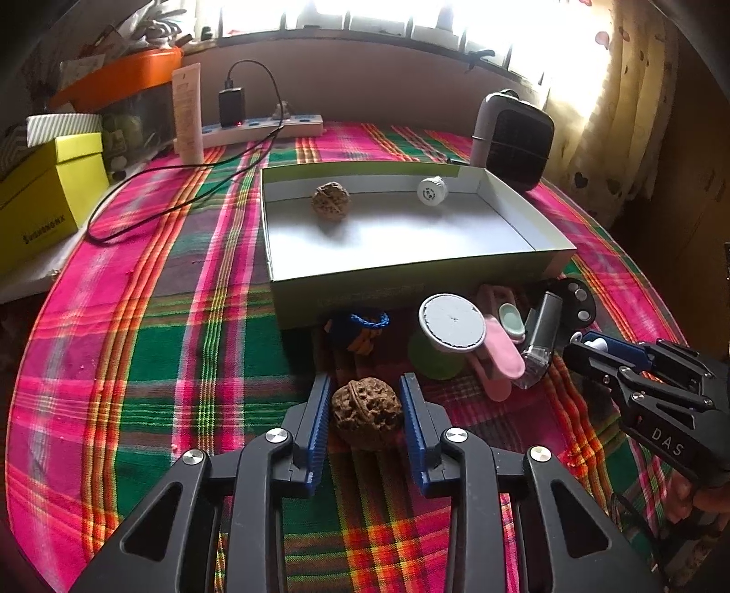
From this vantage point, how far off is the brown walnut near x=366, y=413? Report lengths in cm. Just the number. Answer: 9.9
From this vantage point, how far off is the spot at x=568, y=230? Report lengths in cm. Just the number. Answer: 29.3
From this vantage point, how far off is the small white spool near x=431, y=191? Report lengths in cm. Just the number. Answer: 24.1
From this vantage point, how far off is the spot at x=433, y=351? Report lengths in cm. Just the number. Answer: 13.8
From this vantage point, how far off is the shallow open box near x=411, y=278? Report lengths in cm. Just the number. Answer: 14.8
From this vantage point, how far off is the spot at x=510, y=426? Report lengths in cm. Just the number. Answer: 12.5
